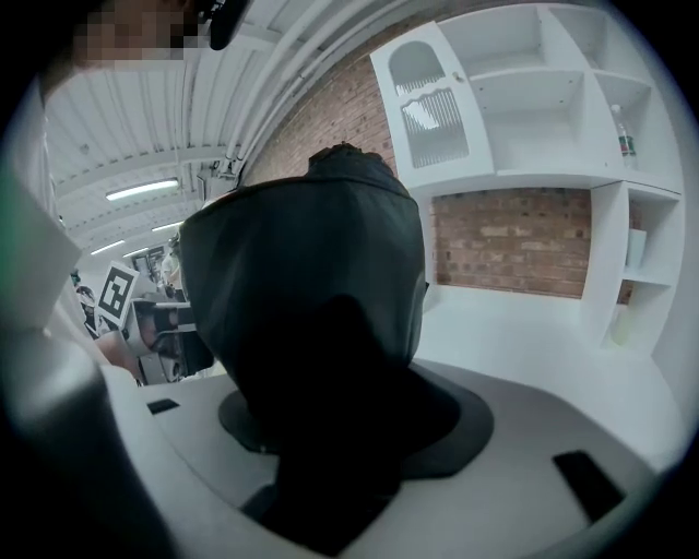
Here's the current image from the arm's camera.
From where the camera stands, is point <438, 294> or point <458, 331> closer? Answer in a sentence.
That would be point <458, 331>.
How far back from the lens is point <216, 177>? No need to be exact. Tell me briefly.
211 centimetres from the camera.
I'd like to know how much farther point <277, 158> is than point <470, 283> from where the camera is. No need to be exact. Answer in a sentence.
Point <277, 158> sits 82 centimetres further back.
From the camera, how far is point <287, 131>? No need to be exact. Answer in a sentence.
It's about 128 centimetres away.
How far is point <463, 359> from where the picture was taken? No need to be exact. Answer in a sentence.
Point <463, 359> sits about 39 centimetres away.
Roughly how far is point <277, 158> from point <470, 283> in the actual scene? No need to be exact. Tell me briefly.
212 centimetres or so.
